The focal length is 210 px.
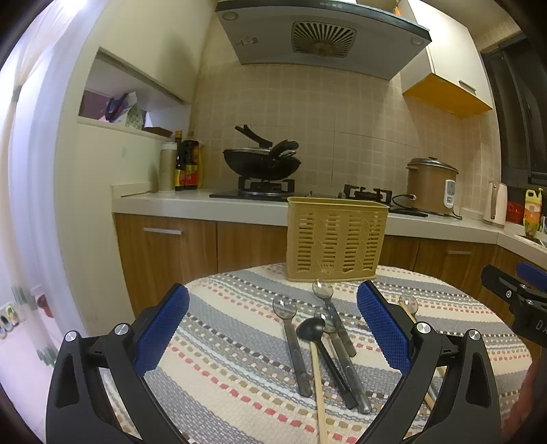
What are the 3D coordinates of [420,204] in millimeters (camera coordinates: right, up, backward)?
(657, 98, -768)

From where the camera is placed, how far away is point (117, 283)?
0.588 meters

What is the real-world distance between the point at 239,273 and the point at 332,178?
33.29 inches

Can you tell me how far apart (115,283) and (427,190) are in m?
1.302

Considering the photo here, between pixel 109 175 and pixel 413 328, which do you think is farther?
pixel 109 175

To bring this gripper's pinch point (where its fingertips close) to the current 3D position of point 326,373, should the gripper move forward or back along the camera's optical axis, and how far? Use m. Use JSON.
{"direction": "forward", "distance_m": 0.045}

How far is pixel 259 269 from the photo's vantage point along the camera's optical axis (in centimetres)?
41.4

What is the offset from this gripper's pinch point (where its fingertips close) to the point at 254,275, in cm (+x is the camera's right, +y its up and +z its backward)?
(-3.5, -5.8, -26.1)

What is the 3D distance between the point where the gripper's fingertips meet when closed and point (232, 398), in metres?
0.130

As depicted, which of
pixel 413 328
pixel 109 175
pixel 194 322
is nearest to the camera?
pixel 413 328

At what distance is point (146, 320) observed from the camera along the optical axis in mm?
70

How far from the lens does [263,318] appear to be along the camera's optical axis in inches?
10.55

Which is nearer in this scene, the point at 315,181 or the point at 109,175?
the point at 109,175

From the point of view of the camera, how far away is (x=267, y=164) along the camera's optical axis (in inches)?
27.38

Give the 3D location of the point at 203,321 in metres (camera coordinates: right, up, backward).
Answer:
(-0.093, -0.128, -0.252)

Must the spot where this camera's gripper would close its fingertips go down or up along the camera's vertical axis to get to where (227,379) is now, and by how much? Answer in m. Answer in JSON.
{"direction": "down", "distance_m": 0.117}

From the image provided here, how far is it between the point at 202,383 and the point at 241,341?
7.6 cm

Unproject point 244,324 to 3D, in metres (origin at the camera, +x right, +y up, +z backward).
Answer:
(-0.038, -0.130, -0.254)

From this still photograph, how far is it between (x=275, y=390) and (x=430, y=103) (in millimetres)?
1547

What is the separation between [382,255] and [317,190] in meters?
0.615

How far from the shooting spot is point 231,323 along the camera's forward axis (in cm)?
25.4

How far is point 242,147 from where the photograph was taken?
1.065 metres

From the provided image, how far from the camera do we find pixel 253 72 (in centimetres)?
96.1

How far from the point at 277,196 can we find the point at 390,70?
3.264 feet

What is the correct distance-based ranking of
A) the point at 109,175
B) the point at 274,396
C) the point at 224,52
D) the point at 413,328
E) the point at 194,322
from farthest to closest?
1. the point at 224,52
2. the point at 109,175
3. the point at 194,322
4. the point at 274,396
5. the point at 413,328

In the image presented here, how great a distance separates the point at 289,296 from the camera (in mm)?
327

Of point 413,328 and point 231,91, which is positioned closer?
point 413,328
